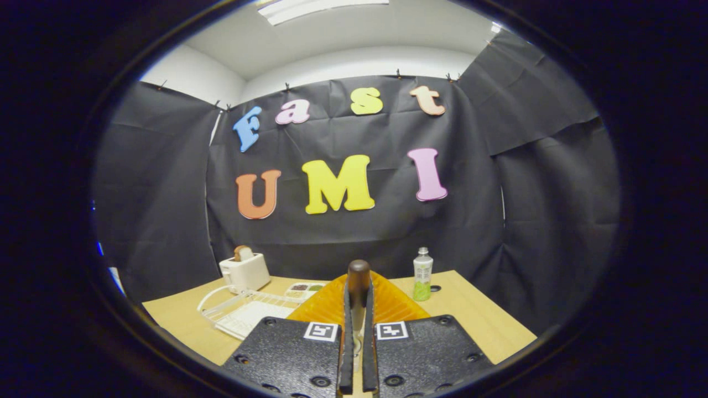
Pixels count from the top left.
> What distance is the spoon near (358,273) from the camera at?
10.5 centimeters
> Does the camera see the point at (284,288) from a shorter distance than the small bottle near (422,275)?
nope
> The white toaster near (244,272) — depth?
52.5 centimeters
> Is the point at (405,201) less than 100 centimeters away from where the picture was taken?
yep
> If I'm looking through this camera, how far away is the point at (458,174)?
83.6 centimeters
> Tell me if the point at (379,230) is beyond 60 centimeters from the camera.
yep
